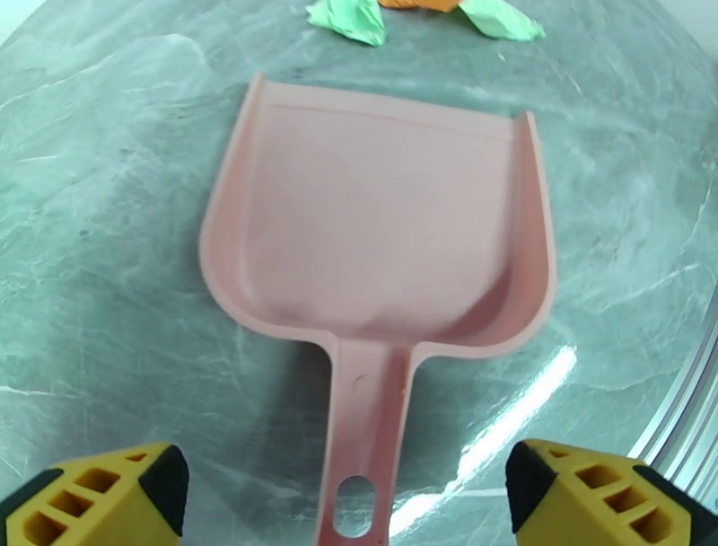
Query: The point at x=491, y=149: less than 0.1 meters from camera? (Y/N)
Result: N
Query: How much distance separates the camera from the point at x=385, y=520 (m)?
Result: roughly 0.111 meters
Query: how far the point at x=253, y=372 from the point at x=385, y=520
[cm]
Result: roughly 8.1 centimeters
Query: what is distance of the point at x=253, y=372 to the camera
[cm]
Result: roughly 15.3 centimeters
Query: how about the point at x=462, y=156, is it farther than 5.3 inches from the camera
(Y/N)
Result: Y
